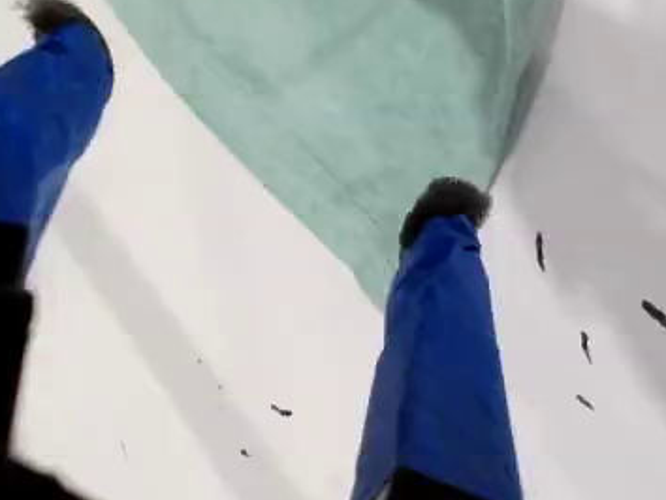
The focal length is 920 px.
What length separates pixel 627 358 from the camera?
0.773 feet

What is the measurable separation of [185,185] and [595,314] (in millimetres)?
168

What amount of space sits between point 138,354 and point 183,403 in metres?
0.030

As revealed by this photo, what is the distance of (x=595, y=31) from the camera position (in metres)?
0.215

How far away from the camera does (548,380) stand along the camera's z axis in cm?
25.3

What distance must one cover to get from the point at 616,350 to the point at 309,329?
11.9cm

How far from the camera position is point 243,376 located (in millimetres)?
354

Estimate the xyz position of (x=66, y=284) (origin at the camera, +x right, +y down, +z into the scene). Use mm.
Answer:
(-115, 15, 414)

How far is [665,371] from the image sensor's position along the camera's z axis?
0.229 metres

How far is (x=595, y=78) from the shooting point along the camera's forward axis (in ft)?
0.718

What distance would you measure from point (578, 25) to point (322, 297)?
13.4 cm

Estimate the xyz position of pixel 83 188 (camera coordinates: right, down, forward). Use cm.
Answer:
(-10.0, -2.5, 38.6)

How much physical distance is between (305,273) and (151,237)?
0.262ft

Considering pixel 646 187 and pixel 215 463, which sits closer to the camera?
pixel 646 187

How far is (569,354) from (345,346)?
0.297 feet

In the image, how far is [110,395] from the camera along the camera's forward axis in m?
0.417

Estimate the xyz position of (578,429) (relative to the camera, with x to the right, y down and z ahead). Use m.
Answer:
(0.068, 0.050, 0.251)

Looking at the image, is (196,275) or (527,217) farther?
(196,275)

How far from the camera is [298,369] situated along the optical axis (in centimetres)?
33.3

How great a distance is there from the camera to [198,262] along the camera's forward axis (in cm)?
35.2

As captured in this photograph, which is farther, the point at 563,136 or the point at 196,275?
the point at 196,275
